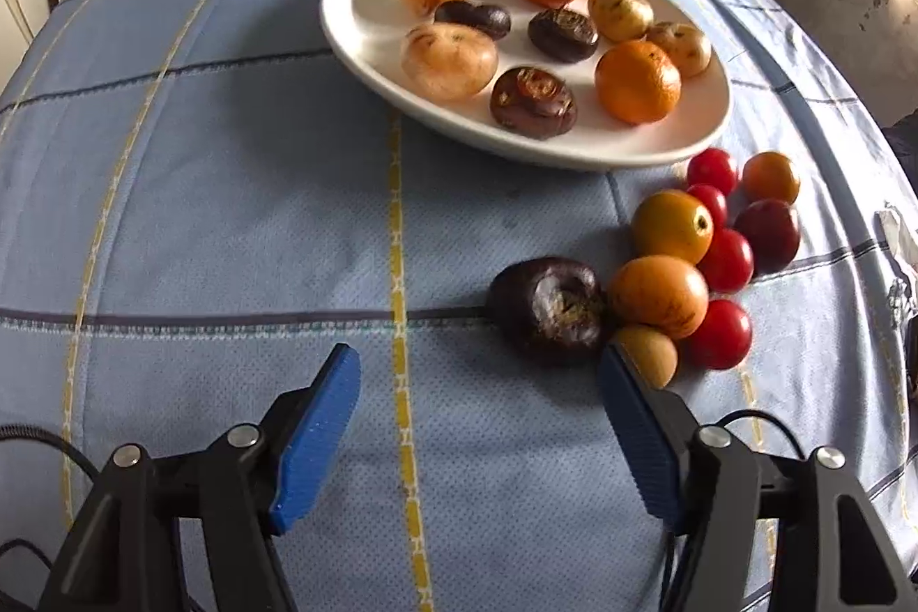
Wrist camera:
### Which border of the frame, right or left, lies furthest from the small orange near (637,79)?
left

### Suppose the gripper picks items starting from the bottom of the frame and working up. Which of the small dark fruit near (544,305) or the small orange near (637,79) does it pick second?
the small orange

